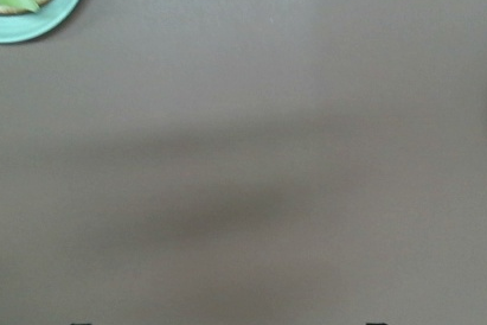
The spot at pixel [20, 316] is 0 mm above the table.
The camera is 539 mm above the table.
